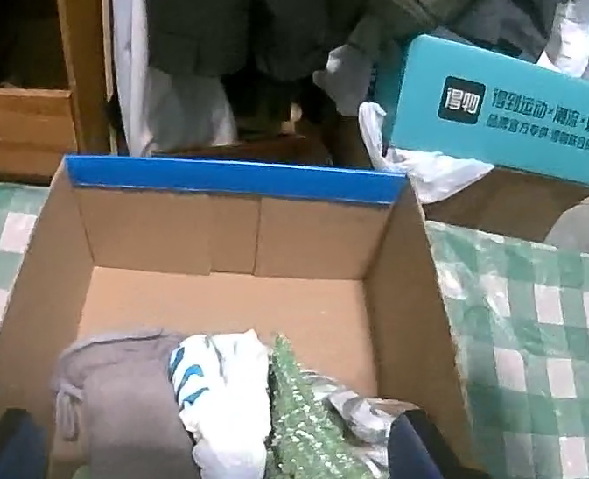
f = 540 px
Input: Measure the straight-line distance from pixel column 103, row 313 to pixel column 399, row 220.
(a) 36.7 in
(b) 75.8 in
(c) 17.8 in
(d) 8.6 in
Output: (d) 8.6 in
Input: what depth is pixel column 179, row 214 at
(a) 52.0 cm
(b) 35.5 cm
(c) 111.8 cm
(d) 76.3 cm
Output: (b) 35.5 cm
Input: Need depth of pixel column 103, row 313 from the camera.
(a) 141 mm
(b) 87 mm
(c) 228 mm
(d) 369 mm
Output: (d) 369 mm
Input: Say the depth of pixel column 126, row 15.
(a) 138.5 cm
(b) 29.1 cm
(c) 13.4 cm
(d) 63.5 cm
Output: (d) 63.5 cm
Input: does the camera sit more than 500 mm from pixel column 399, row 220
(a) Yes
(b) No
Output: (b) No
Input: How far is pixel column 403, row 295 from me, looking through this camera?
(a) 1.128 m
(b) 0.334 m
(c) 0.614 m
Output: (b) 0.334 m
